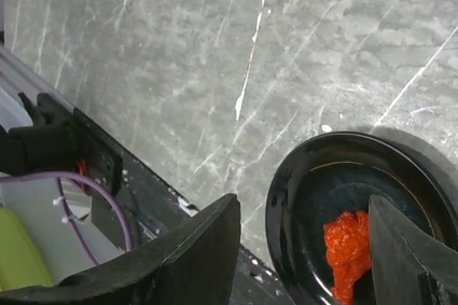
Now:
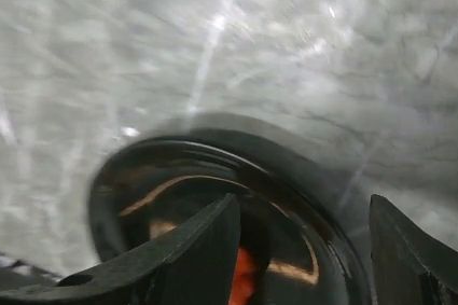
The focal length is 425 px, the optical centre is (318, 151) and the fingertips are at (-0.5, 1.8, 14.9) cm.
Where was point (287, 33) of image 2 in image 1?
out of view
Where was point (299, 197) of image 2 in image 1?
[441, 200]
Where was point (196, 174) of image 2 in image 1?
[369, 164]
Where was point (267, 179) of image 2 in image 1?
[420, 178]
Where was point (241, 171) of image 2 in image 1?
[403, 168]
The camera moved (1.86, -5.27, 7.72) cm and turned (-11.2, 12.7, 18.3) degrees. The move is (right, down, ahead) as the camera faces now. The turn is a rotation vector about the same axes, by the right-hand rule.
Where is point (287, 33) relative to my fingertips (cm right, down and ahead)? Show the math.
Same point in image 1: out of view, so can't triangulate
Estimated depth ~ 15.3 cm
Right of the camera = (x - centre x) * depth / focal length = (287 - 318) * 15.3 / 425 = -1.1 cm
Down from the camera = (y - centre y) * depth / focal length = (33 - 151) * 15.3 / 425 = -4.2 cm
From the fingertips = (right, down, depth) - fingertips = (-1.1, -4.2, 15.3) - (-0.5, 1.8, 14.9) = (-0.6, -6.0, 0.4) cm
If I closed now, would that point be between the fingertips? no
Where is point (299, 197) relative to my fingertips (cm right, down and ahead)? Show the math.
Same point in image 1: (441, 200)
Lens distortion: small
Corrected for the turn = (441, 200) rotated by (11.2, -12.7, -18.3) degrees = (341, 92)
Shift in y = 92 - 197 = -105 px
Pixels from centre = 92 - 151 = -59 px
Depth = (focal length * move down - pixels from centre * move ahead) / shift = (425 * (-5.27) - (-59) * 7.72) / (-105) = (-2239.75 - (-455.48)) / (-105) = -1784.27 / (-105) = 17.0 cm
Right of the camera = (x - centre x) * depth / focal length = (299 - 318) * 17.0 / 425 = -0.8 cm
Down from the camera = (y - centre y) * depth / focal length = (197 - 151) * 17.0 / 425 = 1.8 cm
From the fingertips = (right, down, depth) - fingertips = (-0.8, 1.8, 17.0) - (-0.5, 1.8, 14.9) = (-0.3, 0.0, 2.1) cm
If I closed now, would that point be between the fingertips? maybe
